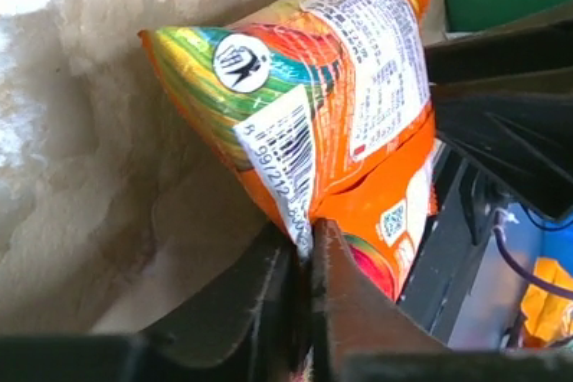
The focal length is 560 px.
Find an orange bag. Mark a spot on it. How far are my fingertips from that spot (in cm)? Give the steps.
Where the fingertips would meet: at (305, 225), depth: about 14.8 cm
Orange bag: at (305, 92), depth: about 12.5 cm
Forward = object depth - fingertip depth = 12.5 - 14.8 = -2.3 cm
Right of the fingertips: about 0.1 cm
Down from the fingertips: about -3.3 cm
Straight-line distance = sqrt(forward^2 + right^2 + down^2) = sqrt((-2.3)^2 + 0.1^2 + (-3.3)^2) = 4.0 cm
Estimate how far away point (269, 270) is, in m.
0.10
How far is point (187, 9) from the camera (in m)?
0.15
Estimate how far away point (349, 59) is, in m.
0.14
